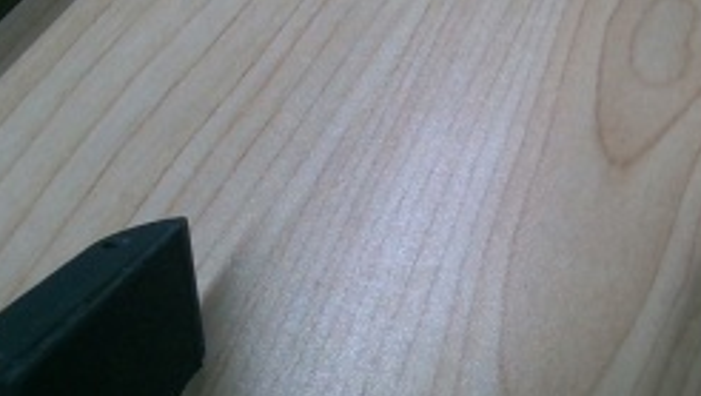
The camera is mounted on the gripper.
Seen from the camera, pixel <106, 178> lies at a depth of 15 cm.
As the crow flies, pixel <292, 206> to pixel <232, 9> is 6 cm.
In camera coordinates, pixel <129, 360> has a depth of 8 cm.
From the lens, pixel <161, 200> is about 14 cm away.
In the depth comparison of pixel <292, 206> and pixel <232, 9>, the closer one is pixel <292, 206>.
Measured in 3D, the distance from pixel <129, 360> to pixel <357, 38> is 10 cm.
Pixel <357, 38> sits 16 cm from the camera.
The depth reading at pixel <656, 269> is 12 cm.
